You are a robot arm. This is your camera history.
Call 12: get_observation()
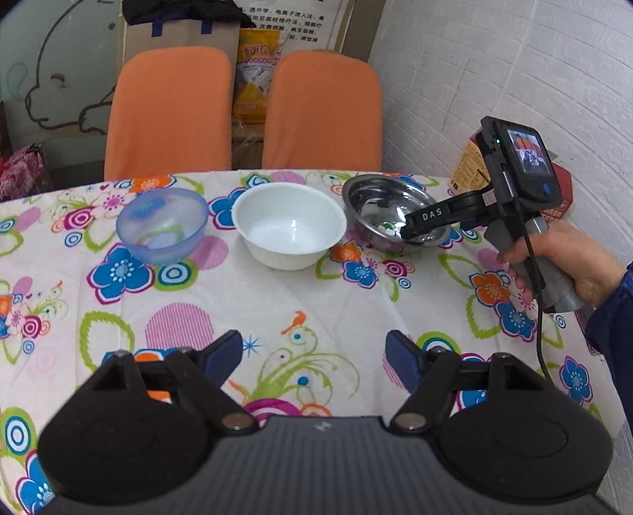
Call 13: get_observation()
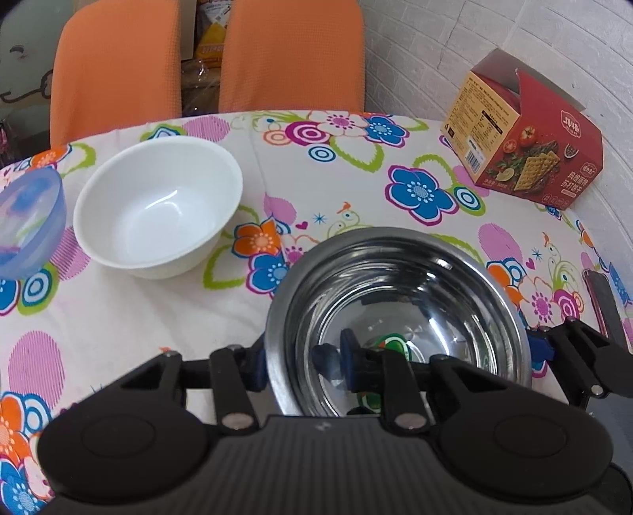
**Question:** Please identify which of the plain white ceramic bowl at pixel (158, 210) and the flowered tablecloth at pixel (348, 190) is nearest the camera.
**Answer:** The plain white ceramic bowl.

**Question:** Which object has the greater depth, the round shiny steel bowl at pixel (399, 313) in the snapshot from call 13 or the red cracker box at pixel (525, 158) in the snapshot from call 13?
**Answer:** The red cracker box.

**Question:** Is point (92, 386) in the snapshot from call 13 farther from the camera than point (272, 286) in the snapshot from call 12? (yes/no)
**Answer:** No.

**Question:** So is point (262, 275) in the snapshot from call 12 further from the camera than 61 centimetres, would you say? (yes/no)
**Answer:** No.

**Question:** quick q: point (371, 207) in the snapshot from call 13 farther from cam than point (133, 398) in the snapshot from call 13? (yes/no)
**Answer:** Yes.

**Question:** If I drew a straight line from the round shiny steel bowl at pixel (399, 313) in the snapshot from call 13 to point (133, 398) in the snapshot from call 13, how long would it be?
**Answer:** About 15.1 centimetres.

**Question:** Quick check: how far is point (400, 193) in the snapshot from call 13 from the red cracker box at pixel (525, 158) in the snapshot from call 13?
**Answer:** About 18.0 centimetres.

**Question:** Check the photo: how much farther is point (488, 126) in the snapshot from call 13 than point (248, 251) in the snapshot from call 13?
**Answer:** About 7.9 centimetres.

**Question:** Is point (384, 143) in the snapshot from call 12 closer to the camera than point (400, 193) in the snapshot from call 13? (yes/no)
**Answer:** No.

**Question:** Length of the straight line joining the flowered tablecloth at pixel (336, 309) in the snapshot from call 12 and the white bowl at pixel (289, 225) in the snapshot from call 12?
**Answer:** About 12.4 centimetres.

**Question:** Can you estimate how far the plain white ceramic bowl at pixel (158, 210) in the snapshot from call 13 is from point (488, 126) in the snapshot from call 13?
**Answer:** About 35.8 centimetres.

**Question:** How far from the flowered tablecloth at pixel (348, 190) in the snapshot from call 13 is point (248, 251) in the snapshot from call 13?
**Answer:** About 11.1 centimetres.

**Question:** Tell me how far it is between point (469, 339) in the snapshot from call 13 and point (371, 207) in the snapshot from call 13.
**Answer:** About 14.3 centimetres.

